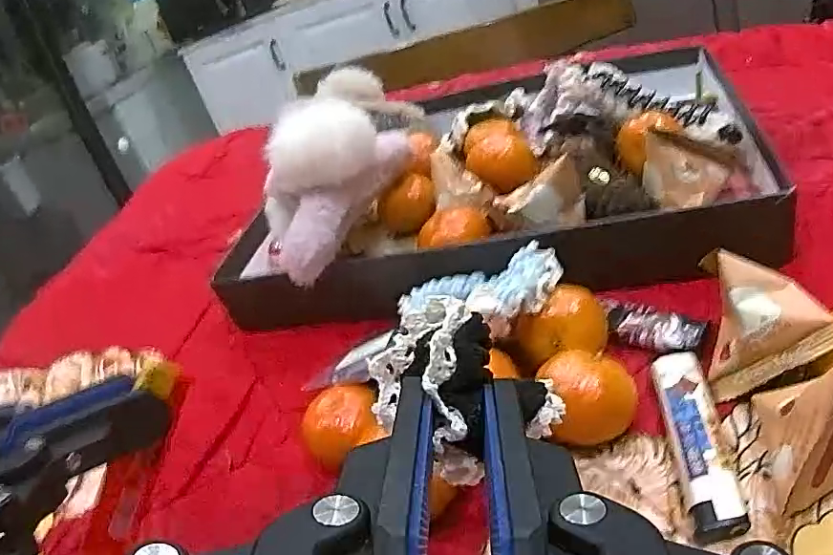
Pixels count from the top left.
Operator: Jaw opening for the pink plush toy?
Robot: 0.062 m
